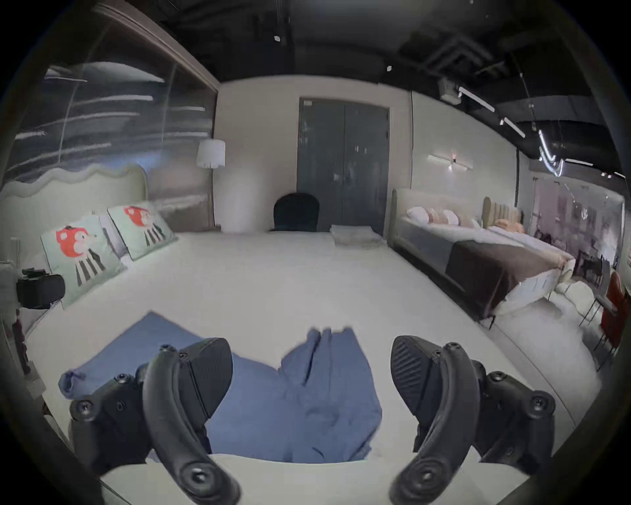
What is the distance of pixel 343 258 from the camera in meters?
0.867

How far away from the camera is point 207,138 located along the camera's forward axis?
216.1 cm

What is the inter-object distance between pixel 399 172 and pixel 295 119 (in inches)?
72.22

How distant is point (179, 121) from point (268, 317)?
97.99 inches

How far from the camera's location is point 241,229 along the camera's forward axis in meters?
2.754

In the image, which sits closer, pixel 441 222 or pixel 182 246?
pixel 182 246

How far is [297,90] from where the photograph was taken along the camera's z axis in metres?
2.143

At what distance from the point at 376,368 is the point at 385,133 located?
3.171 m

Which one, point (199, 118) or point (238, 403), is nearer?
point (238, 403)

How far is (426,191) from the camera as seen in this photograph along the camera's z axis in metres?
2.733

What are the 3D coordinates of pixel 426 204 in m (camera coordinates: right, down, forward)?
(1.762, -0.788, 2.584)

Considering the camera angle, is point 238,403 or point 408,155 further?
point 408,155

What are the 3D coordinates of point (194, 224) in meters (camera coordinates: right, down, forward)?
(-1.618, -0.393, 2.151)

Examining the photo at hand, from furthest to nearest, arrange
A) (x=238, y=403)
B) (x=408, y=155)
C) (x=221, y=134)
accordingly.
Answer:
(x=408, y=155), (x=221, y=134), (x=238, y=403)

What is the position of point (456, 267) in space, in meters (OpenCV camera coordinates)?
(1.272, 0.129, 1.369)

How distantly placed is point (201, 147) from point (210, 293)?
2.051 meters

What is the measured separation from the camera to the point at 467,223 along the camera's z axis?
235.2cm

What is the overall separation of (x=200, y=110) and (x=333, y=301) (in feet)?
9.891

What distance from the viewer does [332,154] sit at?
100.10 inches

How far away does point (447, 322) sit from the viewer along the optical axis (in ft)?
1.374

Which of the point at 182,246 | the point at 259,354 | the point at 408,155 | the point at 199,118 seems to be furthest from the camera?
the point at 408,155

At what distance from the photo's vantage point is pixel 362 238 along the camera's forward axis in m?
1.076

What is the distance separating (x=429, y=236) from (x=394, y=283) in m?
1.625
